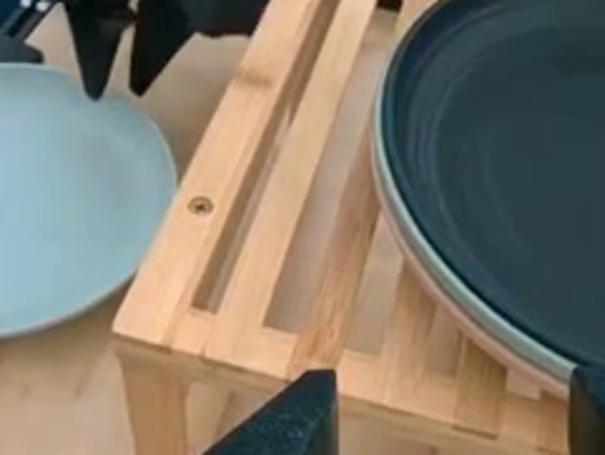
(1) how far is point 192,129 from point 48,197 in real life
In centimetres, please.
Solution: 10.3 cm
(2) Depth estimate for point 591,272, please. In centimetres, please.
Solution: That's 25.0 cm.
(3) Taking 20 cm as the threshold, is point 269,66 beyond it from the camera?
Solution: yep
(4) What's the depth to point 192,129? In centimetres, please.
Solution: About 54.6 cm.
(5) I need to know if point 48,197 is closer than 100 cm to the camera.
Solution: yep
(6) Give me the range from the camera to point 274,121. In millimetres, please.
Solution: Somewhere near 324 mm.
